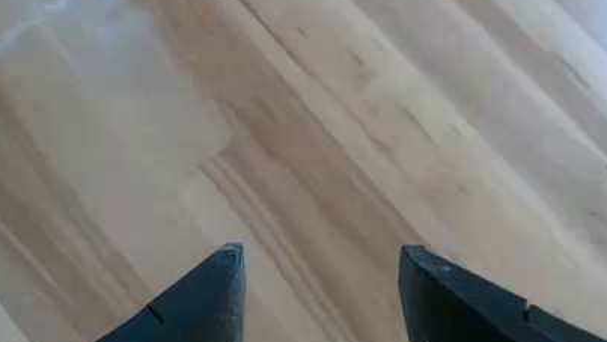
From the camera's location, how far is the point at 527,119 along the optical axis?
0.253 meters

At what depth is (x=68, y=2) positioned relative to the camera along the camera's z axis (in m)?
0.241

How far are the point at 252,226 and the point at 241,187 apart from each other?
0.019 metres

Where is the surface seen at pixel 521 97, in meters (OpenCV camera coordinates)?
(0.112, -0.038, 0.256)

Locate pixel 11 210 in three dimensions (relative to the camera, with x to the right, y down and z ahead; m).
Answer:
(-0.133, 0.018, 0.215)

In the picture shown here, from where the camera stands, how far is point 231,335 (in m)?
0.088

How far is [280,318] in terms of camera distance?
0.217 m

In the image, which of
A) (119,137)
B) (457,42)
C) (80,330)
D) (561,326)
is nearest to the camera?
(561,326)

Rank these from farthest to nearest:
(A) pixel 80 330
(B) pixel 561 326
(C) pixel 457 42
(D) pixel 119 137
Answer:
(C) pixel 457 42
(D) pixel 119 137
(A) pixel 80 330
(B) pixel 561 326

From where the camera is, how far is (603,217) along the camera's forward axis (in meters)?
0.245

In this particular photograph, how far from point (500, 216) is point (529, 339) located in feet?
0.611

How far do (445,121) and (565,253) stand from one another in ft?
0.281

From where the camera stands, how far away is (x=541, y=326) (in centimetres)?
6.9

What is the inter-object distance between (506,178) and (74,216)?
8.14 inches

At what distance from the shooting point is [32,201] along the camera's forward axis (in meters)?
0.217

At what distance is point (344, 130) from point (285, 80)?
3.8 cm

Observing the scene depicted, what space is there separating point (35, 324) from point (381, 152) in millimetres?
176

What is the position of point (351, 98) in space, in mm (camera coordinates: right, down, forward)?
(24, -36, 245)

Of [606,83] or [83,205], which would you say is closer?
[83,205]

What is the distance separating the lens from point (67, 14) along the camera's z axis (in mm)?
239

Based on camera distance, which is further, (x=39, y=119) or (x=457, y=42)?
(x=457, y=42)

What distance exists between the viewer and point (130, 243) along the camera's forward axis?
21.7cm
